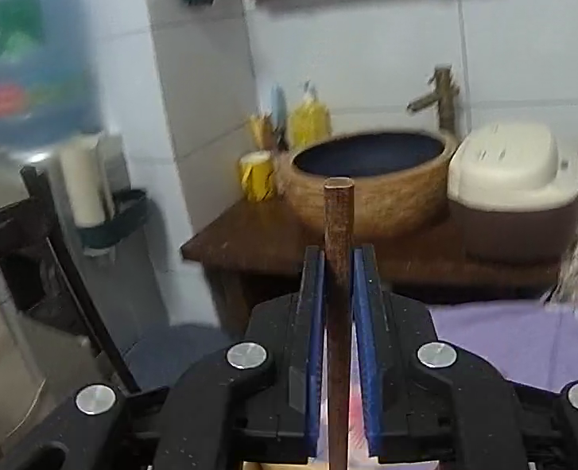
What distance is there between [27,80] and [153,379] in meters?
0.71

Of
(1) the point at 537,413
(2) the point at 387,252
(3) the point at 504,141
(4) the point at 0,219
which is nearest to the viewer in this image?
(1) the point at 537,413

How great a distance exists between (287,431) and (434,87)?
43.72 inches

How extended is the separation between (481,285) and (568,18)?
683 mm

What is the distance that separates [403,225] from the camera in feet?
3.07

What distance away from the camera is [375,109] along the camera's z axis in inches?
49.02

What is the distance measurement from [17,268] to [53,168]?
341 millimetres

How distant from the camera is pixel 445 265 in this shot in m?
0.84

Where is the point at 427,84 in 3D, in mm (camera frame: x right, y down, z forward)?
(349, -374, 1158)

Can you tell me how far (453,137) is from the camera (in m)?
1.04

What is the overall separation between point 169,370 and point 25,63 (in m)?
0.75

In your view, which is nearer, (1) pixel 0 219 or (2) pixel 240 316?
(1) pixel 0 219

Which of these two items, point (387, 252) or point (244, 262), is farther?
point (244, 262)

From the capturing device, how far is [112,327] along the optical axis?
3.750 feet

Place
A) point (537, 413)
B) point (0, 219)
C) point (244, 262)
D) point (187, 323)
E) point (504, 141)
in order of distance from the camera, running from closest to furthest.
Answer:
point (537, 413) < point (0, 219) < point (504, 141) < point (244, 262) < point (187, 323)

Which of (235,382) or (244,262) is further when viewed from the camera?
(244,262)

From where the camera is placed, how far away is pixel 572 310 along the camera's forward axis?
23.95 inches

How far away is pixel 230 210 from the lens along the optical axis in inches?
49.63

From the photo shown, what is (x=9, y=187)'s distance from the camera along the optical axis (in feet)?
3.13

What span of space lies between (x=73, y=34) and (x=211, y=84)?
0.37m

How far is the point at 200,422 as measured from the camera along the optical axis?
6.9 cm

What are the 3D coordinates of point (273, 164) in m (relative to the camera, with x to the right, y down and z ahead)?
(-0.040, -0.186, 1.281)

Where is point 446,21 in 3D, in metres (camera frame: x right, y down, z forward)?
(0.382, -0.513, 1.062)
